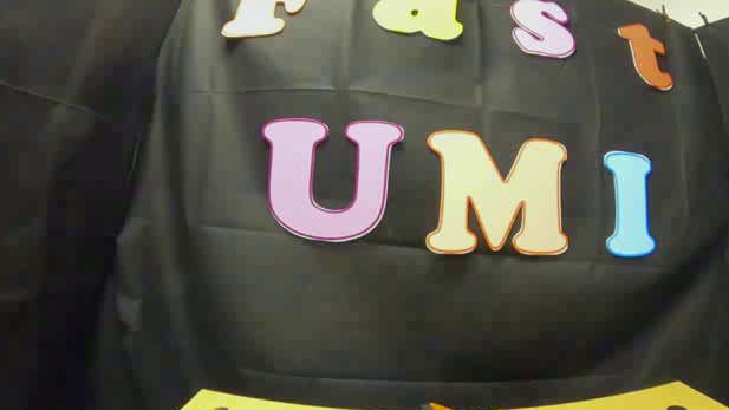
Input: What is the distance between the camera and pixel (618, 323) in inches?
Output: 26.5 inches from the camera.
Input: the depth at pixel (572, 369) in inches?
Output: I'd estimate 26.9 inches.
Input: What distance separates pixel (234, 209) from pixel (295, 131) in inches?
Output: Around 9.2 inches.
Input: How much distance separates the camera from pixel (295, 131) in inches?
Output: That's 31.1 inches.
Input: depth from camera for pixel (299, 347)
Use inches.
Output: Close to 28.9 inches.
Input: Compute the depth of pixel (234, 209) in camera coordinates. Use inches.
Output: It's 30.5 inches away.
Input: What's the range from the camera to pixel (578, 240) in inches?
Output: Roughly 28.4 inches from the viewpoint.
